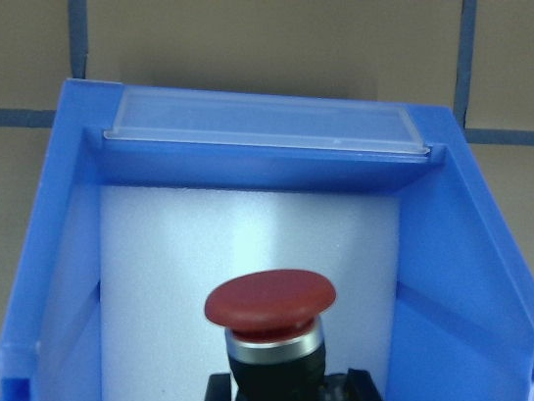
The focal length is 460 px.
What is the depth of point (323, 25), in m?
0.279
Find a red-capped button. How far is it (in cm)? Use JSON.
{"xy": [267, 306], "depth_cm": 13.3}
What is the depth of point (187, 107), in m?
0.220
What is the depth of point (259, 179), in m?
0.247
